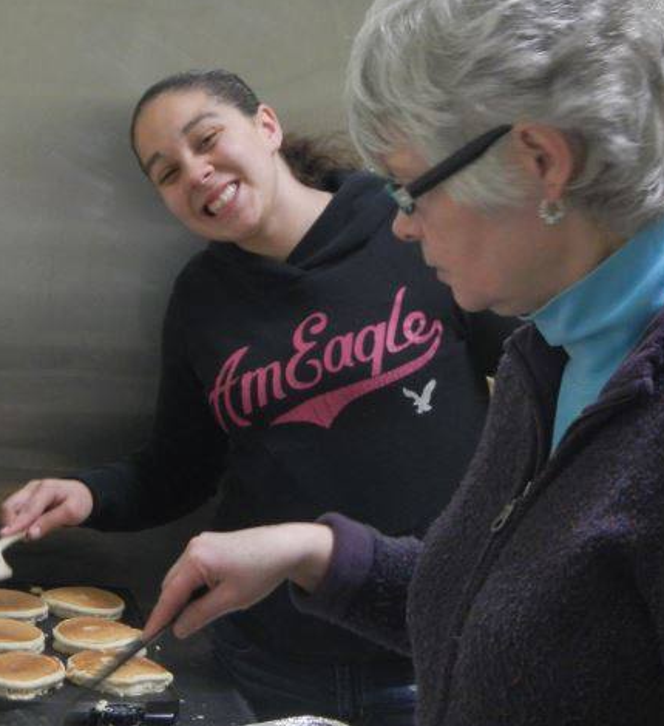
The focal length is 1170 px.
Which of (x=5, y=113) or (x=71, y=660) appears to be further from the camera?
(x=5, y=113)

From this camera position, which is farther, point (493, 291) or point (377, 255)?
point (377, 255)

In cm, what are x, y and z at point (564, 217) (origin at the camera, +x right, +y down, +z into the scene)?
(14, -9, 73)

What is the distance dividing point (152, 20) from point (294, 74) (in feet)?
0.72

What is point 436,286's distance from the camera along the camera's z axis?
4.69 feet

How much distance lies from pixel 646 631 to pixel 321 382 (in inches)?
30.2

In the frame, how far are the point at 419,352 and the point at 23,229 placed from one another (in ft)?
2.05

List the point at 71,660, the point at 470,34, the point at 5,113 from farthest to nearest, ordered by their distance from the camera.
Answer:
1. the point at 5,113
2. the point at 71,660
3. the point at 470,34

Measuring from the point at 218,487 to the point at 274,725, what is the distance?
65cm

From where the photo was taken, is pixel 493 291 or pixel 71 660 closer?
pixel 493 291

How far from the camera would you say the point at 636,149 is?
708mm

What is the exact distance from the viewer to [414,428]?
1.38 metres

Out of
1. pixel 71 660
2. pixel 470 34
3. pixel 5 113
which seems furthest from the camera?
pixel 5 113

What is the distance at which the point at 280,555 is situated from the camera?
0.99 metres

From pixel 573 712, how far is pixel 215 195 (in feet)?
2.92

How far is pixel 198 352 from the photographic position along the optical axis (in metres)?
1.50

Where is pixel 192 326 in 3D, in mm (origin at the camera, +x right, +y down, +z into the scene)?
(-180, -47, 1509)

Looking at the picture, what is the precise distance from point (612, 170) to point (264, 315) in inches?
31.0

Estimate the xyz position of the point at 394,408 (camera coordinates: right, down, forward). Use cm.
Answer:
(7, 5, 138)

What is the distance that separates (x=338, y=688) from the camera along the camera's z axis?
4.49ft

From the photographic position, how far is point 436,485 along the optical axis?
1391 millimetres

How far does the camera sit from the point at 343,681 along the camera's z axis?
53.9 inches

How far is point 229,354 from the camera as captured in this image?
1.46 meters
